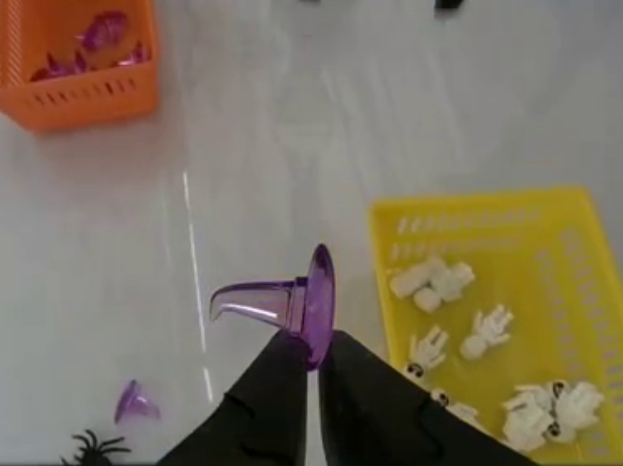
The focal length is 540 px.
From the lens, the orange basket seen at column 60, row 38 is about 376mm away.
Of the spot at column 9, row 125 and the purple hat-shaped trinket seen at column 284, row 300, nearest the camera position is the purple hat-shaped trinket seen at column 284, row 300.
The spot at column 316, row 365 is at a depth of 91mm.
